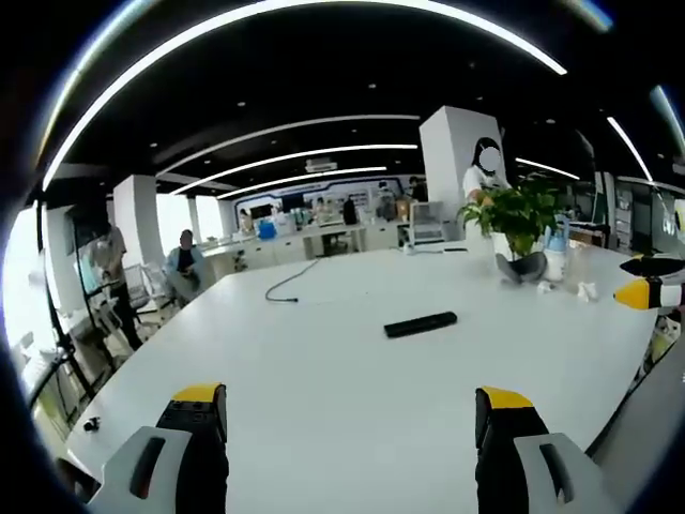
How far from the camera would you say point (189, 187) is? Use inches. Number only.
164.1
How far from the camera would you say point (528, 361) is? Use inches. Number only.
10.2
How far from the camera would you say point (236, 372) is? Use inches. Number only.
13.5
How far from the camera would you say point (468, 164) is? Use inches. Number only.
104.2
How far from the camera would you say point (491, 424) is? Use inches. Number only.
2.4
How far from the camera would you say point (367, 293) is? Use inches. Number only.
25.3
